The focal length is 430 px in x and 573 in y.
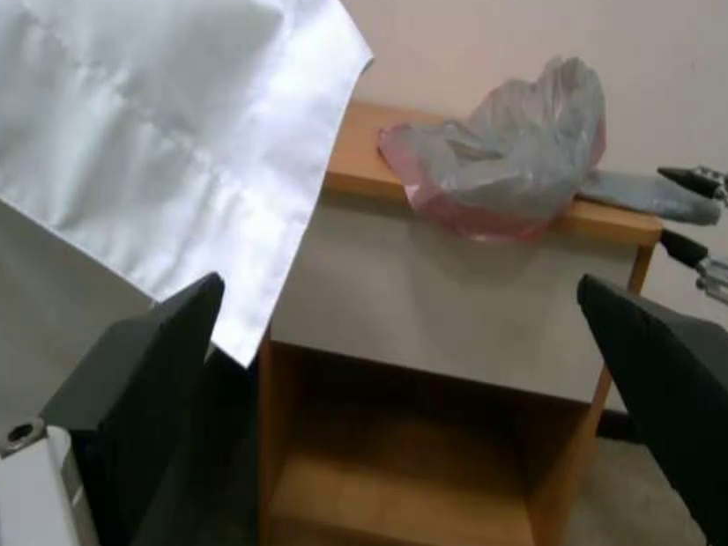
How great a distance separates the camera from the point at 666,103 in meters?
0.67

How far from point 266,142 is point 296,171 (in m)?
0.01

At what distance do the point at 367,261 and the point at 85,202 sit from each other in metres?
0.30

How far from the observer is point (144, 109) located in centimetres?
16.1

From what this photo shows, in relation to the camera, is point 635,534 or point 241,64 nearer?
point 241,64

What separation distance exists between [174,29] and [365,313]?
1.054 ft

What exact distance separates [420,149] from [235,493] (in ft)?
1.61

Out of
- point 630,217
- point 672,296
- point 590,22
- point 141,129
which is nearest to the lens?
point 141,129

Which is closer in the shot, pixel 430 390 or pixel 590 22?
pixel 590 22

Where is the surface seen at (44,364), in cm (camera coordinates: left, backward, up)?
(15.2, -20.1, -3.3)

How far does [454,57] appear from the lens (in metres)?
0.68

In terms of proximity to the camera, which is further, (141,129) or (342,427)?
(342,427)

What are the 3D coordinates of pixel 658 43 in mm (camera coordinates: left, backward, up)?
(-443, -644, 259)

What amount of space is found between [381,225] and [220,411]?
505 mm

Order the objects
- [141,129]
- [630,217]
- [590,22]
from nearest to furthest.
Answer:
[141,129]
[630,217]
[590,22]

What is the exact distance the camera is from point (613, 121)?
68.5 cm

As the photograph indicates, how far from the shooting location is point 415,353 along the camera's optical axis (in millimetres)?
466

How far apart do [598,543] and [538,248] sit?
499 millimetres

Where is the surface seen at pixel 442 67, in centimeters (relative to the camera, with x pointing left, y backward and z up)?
(-12.6, -68.9, 24.7)

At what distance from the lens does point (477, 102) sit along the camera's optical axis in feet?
2.29

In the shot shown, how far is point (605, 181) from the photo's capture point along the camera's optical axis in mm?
433

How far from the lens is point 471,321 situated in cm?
44.7

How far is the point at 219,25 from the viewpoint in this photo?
167mm
